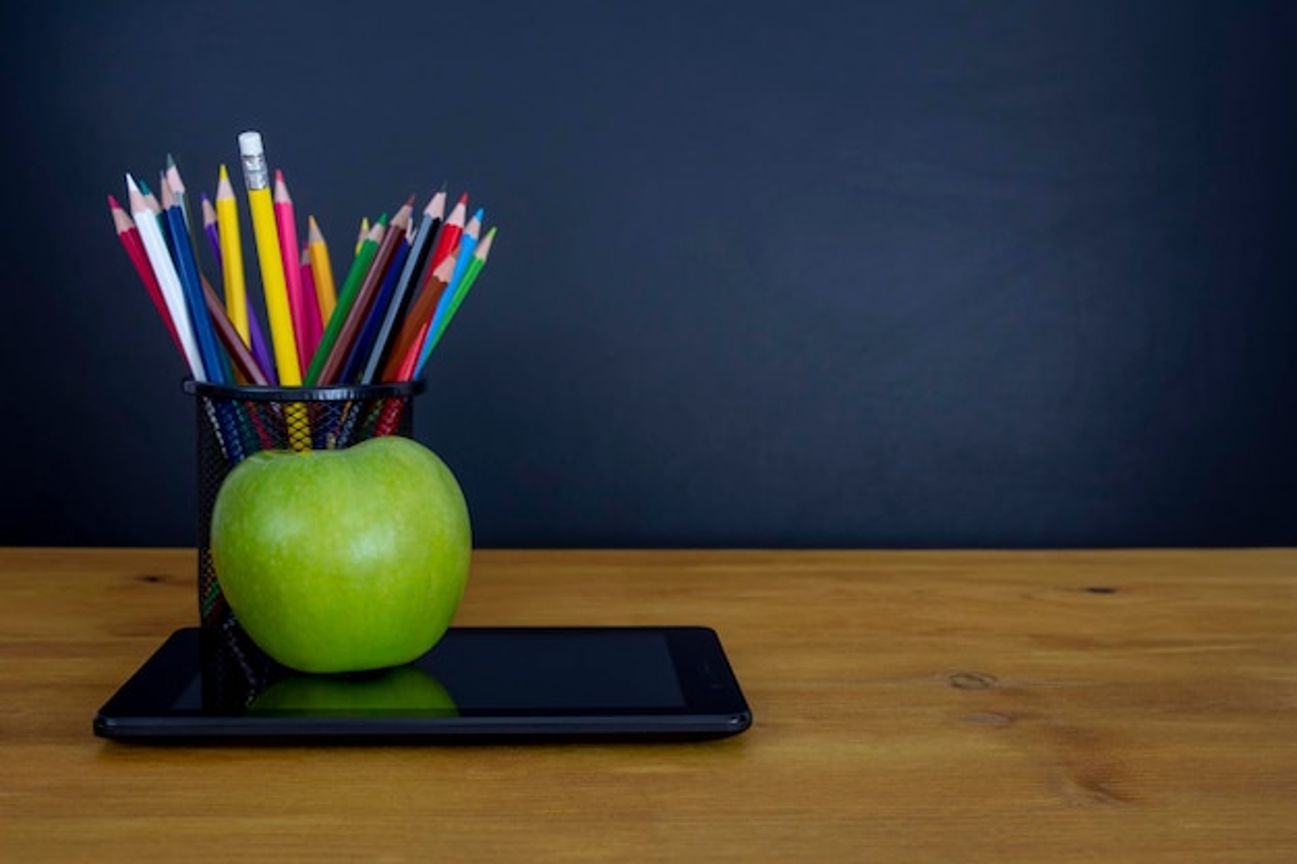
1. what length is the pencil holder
3.5 inches.
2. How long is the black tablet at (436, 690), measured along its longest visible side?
8.2 inches.
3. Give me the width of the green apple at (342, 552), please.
3.3 inches.
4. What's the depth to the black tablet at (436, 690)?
25.4 inches.
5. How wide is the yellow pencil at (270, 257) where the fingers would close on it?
0.3 inches.
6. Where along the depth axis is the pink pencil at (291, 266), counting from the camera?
28.1 inches.
